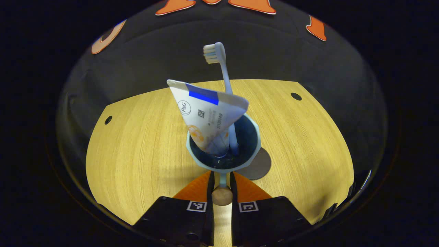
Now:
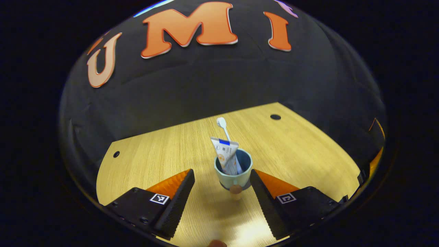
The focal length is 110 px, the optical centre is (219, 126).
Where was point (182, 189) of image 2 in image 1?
on the gripper
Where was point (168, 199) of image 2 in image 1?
on the gripper
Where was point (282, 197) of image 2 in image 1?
on the gripper
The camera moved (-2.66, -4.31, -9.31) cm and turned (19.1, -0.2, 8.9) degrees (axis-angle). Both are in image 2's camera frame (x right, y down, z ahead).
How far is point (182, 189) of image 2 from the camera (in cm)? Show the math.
In image 1: it moves with the camera, so can't triangulate
Depth ≈ 9.2 cm
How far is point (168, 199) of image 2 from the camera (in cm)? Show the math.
In image 1: it moves with the camera, so can't triangulate
Depth ≈ 6.3 cm
